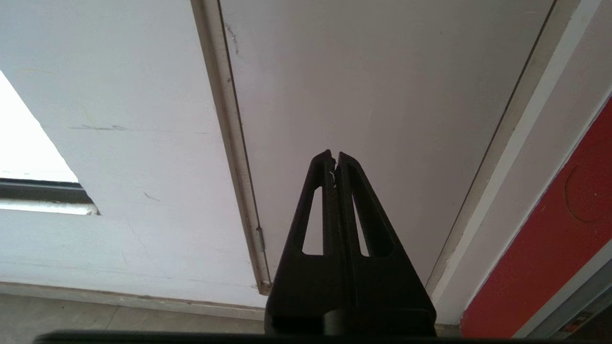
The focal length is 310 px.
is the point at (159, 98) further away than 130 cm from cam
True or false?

False

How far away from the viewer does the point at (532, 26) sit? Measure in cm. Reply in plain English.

The range from the camera to the point at (532, 26) is 47.3 cm.

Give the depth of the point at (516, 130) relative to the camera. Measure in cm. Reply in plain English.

The point at (516, 130) sits 58.3 cm from the camera.

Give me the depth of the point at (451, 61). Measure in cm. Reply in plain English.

The camera sees the point at (451, 61) at a depth of 51.9 cm.

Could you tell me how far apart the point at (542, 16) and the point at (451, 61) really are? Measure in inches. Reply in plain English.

The estimated distance from the point at (451, 61) to the point at (542, 16) is 5.2 in.

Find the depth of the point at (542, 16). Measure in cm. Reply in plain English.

From the lens, the point at (542, 16) is about 46.4 cm away.

